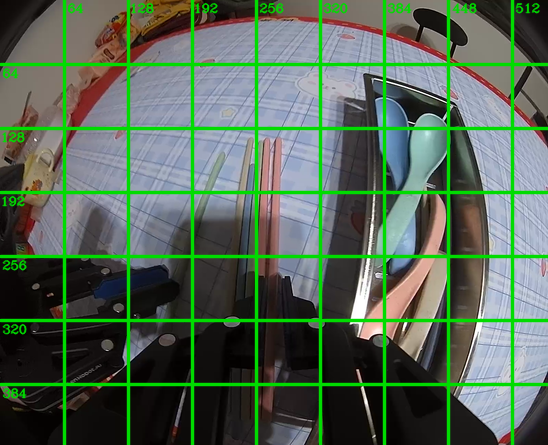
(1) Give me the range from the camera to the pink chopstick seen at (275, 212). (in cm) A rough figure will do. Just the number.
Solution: 15
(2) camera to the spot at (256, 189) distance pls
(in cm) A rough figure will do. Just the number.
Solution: 16
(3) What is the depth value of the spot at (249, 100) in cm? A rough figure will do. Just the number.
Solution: 19
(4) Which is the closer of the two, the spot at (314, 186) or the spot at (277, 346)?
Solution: spot at (277, 346)
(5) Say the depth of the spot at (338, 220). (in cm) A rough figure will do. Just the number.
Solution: 14
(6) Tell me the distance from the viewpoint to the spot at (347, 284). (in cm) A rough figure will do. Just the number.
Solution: 13
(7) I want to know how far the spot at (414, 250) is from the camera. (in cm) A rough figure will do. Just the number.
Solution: 11
